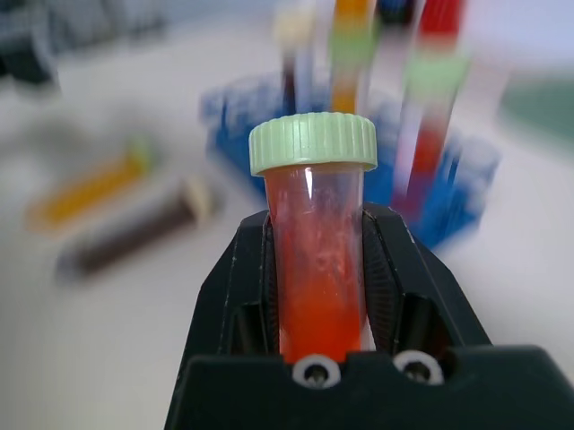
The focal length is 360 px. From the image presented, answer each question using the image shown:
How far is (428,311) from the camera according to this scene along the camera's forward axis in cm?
6.5

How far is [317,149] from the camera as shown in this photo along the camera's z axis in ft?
0.272

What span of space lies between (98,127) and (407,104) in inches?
14.05

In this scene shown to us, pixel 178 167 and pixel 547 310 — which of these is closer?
pixel 547 310

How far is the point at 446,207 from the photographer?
0.217m

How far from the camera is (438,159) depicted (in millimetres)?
208

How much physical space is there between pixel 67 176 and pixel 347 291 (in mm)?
333

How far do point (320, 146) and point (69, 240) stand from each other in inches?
10.06

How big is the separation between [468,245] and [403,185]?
7.2 centimetres

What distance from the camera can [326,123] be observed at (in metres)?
0.083

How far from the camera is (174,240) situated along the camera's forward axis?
10.34 inches

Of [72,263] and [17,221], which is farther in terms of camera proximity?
[17,221]

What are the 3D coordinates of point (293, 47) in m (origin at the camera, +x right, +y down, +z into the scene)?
(0.008, -0.126, 0.267)

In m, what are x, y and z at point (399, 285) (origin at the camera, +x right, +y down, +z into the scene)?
(0.022, 0.014, 0.067)

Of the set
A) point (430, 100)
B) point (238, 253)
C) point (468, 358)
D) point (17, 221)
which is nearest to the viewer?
point (468, 358)

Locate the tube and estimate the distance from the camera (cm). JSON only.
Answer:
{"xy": [314, 242], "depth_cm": 8.7}

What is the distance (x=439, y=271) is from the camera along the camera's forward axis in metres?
0.070

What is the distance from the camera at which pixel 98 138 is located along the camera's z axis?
38.7 centimetres
